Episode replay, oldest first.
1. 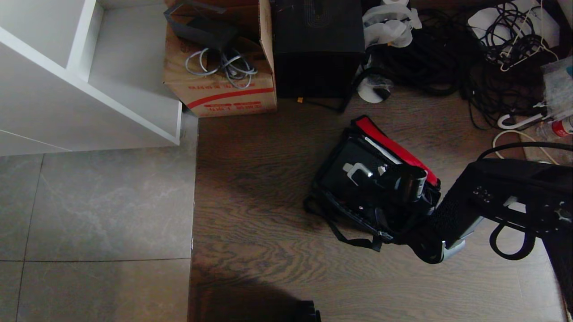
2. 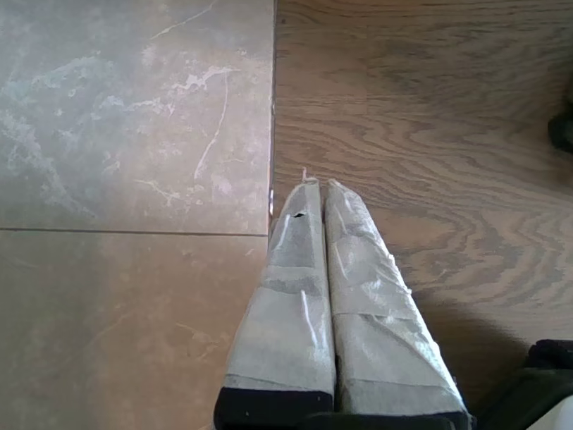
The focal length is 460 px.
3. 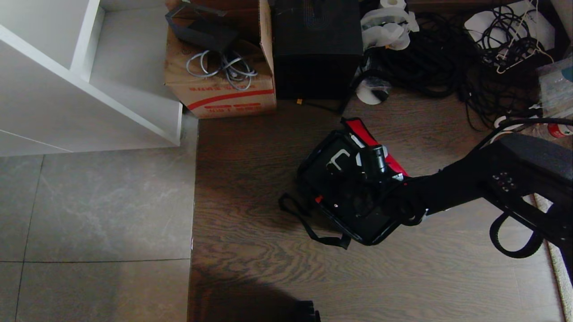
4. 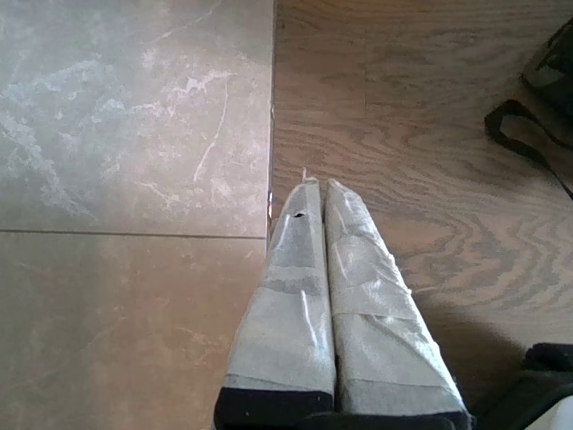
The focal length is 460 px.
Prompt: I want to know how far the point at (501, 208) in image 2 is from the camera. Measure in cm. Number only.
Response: 63

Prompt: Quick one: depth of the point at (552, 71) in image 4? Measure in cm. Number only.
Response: 64

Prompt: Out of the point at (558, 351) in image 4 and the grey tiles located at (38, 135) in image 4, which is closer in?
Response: point at (558, 351) in image 4

